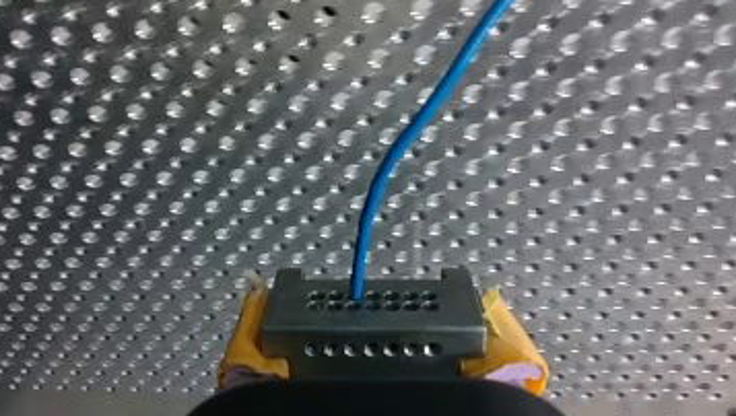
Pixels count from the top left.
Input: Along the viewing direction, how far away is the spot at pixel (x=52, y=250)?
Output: I'd say 371 millimeters.
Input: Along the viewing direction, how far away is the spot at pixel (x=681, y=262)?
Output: I'd say 329 millimeters.
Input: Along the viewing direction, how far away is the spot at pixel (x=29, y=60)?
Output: I'd say 289 millimeters.
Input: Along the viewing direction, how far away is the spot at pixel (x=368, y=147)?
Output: I'd say 301 millimeters.
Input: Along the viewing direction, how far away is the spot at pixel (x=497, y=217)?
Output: I'd say 322 millimeters.
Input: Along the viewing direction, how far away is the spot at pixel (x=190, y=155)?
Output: I'd say 314 millimeters.
